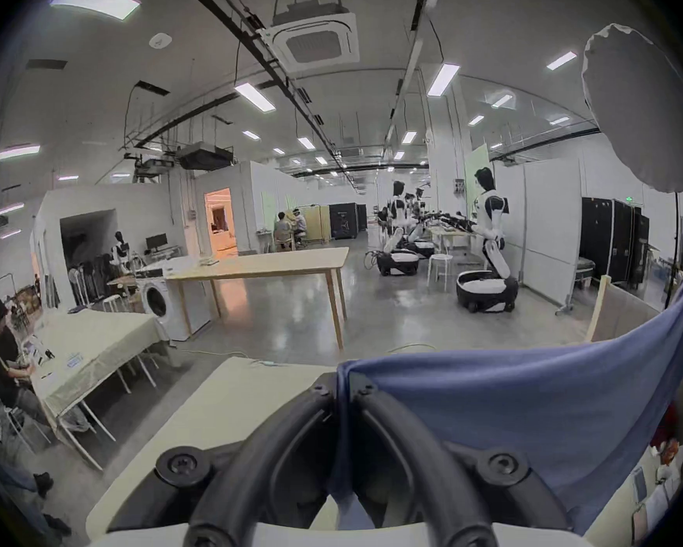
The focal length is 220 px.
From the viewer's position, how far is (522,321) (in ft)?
5.74

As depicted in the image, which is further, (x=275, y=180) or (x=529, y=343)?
(x=275, y=180)

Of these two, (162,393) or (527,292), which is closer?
(162,393)

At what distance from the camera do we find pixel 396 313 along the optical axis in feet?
7.78

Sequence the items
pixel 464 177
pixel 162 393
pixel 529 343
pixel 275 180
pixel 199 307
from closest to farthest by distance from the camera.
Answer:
pixel 162 393 < pixel 529 343 < pixel 199 307 < pixel 464 177 < pixel 275 180

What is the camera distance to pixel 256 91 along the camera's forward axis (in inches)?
106.37

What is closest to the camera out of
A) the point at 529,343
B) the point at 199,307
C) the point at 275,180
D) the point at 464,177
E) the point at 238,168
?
the point at 529,343

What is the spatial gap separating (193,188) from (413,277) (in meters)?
7.26

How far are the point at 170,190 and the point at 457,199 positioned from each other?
8521 mm

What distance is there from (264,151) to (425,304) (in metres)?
7.79

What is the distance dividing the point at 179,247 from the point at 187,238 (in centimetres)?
39.6

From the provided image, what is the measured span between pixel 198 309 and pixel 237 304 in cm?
88.0

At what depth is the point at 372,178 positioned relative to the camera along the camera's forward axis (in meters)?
7.29

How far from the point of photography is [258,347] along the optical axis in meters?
1.89

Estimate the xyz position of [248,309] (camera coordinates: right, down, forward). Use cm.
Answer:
(-125.3, 49.0, 280.9)

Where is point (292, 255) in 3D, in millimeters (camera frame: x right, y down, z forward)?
(-468, -173, 2070)

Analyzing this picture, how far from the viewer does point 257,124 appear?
6170 millimetres

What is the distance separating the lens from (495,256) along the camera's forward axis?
2.01 m

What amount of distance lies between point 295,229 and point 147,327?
5.83m

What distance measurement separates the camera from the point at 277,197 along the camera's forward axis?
23.883ft

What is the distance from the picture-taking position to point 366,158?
7.45 meters

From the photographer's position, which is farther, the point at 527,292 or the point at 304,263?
the point at 527,292

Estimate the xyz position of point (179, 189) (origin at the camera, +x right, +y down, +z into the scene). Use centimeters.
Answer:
(-513.2, -268.7, 550.7)
